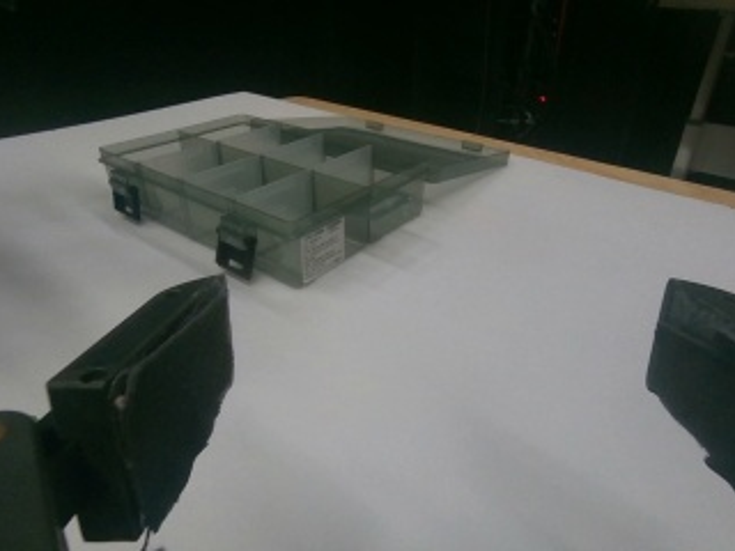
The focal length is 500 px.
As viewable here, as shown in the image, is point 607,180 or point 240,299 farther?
point 607,180

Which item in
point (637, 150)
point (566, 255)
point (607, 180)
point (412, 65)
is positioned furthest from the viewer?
point (412, 65)

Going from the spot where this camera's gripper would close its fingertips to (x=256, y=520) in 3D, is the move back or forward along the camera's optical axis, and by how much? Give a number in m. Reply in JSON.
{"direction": "forward", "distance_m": 0.051}

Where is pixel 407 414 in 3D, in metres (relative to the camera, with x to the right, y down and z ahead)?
(0.016, 0.056, 0.199)

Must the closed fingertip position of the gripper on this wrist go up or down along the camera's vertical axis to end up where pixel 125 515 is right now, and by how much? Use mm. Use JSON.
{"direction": "down", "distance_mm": 26}

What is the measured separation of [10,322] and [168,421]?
23.5 centimetres

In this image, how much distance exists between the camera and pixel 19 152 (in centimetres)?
48.4

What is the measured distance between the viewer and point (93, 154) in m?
0.48

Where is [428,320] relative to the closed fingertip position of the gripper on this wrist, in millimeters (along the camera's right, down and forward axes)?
(17, 16, 140)

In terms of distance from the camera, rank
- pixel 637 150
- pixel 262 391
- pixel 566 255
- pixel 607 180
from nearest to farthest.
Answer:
pixel 262 391
pixel 566 255
pixel 607 180
pixel 637 150

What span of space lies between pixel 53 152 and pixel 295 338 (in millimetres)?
385

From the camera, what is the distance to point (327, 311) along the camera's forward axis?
26.0cm

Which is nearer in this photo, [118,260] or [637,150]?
[118,260]

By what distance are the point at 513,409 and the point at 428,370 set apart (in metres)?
0.04

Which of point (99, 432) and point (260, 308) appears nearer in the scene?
point (99, 432)

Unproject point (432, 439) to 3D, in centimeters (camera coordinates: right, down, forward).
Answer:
(2.5, 6.2, 18.8)

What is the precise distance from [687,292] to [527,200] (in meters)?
0.32

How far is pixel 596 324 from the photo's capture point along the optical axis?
0.24 meters

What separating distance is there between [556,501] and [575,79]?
1.72m

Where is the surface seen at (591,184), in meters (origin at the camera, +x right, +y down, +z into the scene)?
(0.185, -0.075, 0.402)

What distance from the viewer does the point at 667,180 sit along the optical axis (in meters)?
0.46

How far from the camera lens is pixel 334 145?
0.39m

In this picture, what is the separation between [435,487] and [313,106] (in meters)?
0.57

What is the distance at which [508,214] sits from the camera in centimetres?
35.6

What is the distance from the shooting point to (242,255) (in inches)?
10.85

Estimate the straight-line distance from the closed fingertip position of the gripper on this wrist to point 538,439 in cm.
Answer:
10.6

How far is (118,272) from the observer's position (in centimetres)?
29.5
